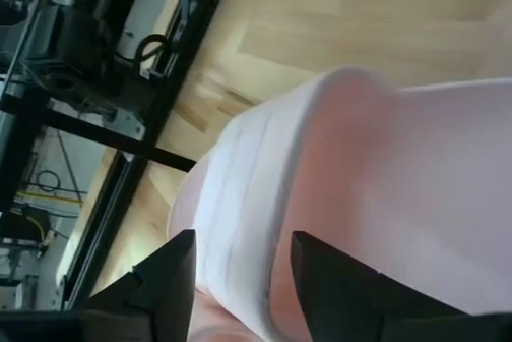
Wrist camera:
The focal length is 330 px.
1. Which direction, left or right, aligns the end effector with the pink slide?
right
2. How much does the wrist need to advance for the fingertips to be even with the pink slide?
1.9 inches
